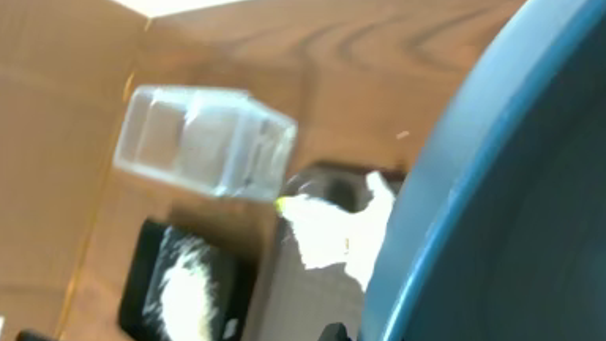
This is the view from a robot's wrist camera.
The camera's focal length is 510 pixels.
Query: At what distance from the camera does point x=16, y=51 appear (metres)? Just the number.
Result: 0.990
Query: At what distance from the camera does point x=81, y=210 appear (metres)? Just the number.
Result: 1.098
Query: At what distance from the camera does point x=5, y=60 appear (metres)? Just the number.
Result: 0.981
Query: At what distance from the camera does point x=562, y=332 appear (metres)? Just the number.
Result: 0.135
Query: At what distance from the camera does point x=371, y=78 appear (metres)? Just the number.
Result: 0.625
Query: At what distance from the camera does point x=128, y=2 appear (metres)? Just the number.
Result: 1.077
